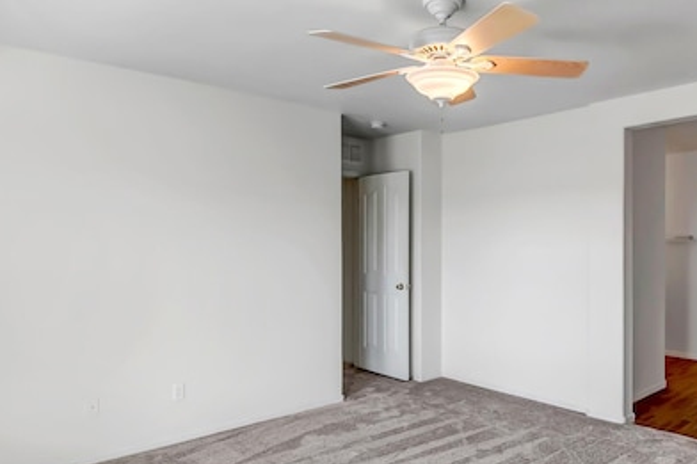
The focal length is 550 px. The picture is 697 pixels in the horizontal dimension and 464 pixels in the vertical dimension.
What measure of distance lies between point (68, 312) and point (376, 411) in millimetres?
2287

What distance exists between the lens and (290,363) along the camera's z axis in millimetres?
4391

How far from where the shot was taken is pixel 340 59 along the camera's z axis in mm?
3253

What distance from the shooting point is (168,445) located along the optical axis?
12.5 ft

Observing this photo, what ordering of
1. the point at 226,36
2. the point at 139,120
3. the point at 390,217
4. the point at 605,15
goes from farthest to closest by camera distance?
the point at 390,217, the point at 139,120, the point at 226,36, the point at 605,15

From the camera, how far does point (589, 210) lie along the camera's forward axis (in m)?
4.16

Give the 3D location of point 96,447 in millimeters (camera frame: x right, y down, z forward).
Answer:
(-1553, 1353, 3566)

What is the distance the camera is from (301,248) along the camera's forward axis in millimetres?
4479

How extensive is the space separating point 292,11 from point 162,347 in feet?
7.83

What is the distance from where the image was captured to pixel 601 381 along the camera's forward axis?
400 centimetres

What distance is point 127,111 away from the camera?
3.72 metres

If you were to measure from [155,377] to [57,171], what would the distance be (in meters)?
1.44

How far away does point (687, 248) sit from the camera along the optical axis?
6.29 m

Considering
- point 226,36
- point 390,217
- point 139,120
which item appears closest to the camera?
point 226,36

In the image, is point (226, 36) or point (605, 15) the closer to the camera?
point (605, 15)

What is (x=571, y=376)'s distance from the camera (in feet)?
14.0

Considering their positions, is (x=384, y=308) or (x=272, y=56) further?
(x=384, y=308)

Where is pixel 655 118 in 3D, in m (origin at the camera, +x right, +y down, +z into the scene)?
(2.21, -0.82, 3.72)

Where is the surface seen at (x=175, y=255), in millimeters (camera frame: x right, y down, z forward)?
(-1164, 165, 3890)

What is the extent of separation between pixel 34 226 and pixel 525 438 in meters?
3.39

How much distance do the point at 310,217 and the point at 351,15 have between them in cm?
215

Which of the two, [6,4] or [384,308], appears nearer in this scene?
[6,4]

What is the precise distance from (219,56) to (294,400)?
2.63m
